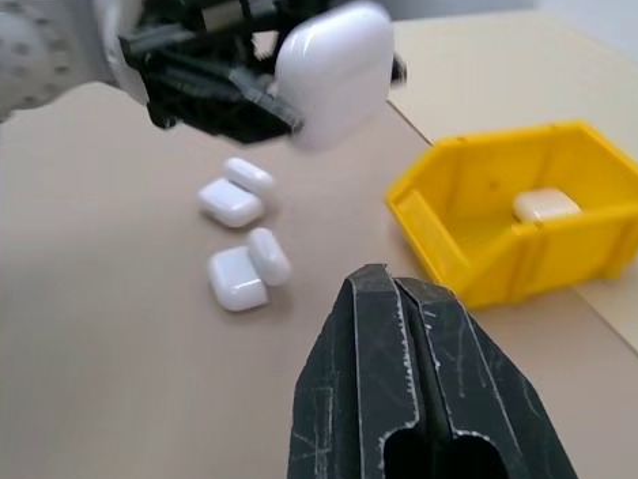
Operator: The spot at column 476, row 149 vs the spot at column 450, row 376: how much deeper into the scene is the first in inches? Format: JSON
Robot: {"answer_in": 13.1}
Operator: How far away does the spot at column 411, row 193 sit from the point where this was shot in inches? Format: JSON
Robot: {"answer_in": 15.5}
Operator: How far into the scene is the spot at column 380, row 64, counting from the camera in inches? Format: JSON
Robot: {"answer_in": 8.9}
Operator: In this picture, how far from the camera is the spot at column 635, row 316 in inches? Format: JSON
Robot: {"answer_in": 14.8}
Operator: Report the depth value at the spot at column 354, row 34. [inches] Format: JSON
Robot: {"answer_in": 8.4}
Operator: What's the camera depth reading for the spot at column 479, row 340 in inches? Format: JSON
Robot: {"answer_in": 2.7}
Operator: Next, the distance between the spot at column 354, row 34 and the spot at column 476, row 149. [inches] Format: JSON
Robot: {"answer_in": 8.2}
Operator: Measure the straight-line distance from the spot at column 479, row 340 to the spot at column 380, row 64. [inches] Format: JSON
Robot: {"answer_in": 7.1}
